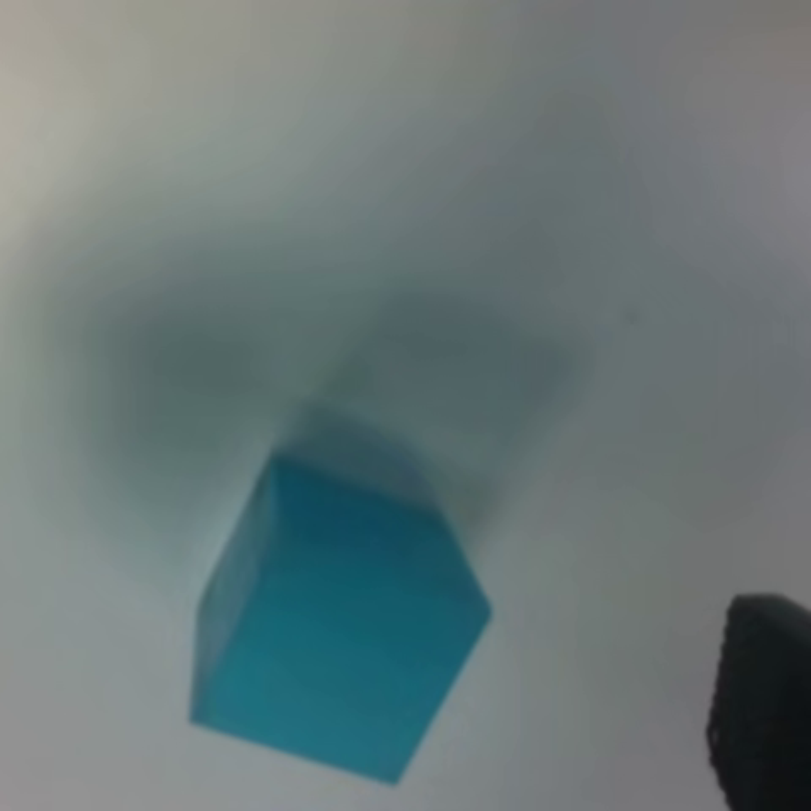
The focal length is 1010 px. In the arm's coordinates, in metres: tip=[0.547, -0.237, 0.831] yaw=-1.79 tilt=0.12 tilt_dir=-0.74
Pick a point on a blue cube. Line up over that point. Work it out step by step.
Blue cube: pixel (343, 617)
Spot straight below the gripper: (277, 520)
Error right in the picture ~ 0.009 m
Error up in the picture ~ -0.013 m
Picture right, in the arm's axes = (cos(yaw), sin(yaw)) = (cos(-1.79), sin(-1.79)) = (-0.217, -0.976)
Picture up, in the arm's axes = (-sin(yaw), cos(yaw)) = (0.976, -0.217)
Move = error right * picture right + error up * picture up = 0.009 * (-0.217, -0.976) + (-0.013) * (0.976, -0.217) = (-0.015, -0.006) m
Target = tip + move = (0.547, -0.237) + (-0.015, -0.006) = (0.532, -0.243) m
Distance to move = sqrt((-0.015)**2 + (-0.006)**2) = 0.016 m
Lined up already (within 0.02 m)? 0.016 < 0.02, so yes
